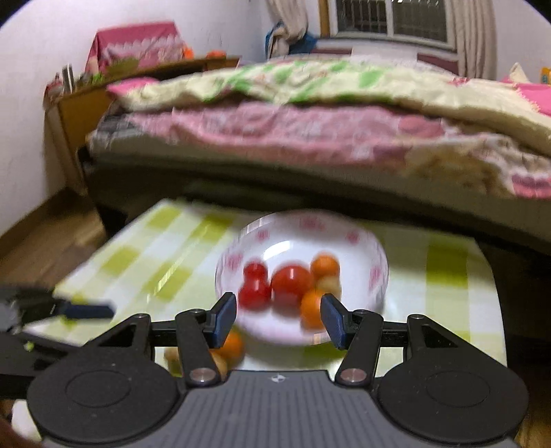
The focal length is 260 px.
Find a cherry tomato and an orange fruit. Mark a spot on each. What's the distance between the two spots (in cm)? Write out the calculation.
Cherry tomato: at (291, 280), depth ≈ 23.4 cm
Orange fruit: at (324, 265), depth ≈ 25.4 cm
Offset in the image plane ≈ 3.6 cm
Depth offset = 25.4 - 23.4 = 2.0 cm
Distance = √(offset in the image plane² + depth offset²) = √(3.6² + 2.0²) = 4.1 cm
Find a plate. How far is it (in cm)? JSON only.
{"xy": [280, 238], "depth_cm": 31.8}
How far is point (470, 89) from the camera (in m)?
0.305
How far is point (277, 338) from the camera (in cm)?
19.8
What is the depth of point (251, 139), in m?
0.323
